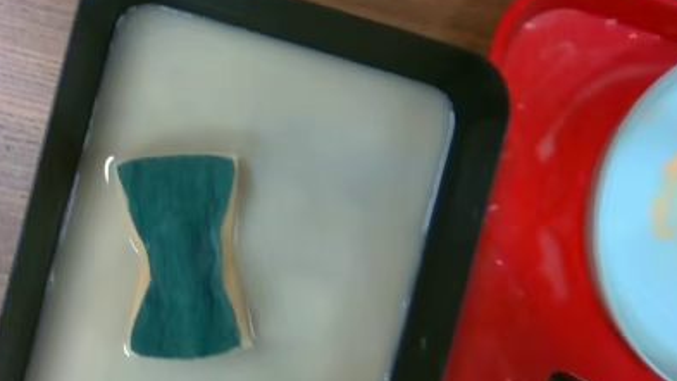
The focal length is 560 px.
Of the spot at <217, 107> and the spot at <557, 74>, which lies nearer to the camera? The spot at <217, 107>
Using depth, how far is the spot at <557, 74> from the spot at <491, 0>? 0.051 metres
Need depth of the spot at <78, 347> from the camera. 0.244 metres
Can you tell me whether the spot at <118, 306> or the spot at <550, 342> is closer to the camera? The spot at <118, 306>
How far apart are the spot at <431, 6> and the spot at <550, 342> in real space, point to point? 0.182 metres
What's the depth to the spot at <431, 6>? 0.292 metres
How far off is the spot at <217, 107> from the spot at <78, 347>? 0.130 metres
